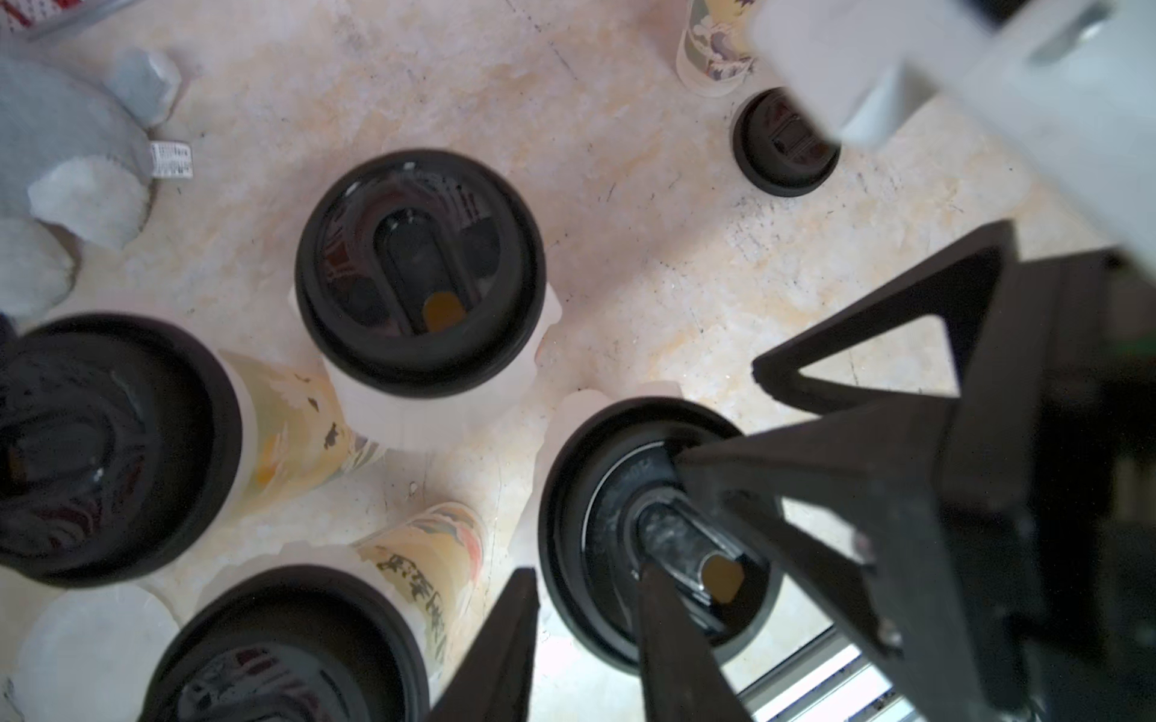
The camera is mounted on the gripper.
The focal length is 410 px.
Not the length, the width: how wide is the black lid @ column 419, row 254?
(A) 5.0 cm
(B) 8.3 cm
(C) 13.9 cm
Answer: B
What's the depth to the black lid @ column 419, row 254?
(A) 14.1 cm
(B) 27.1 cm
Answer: A
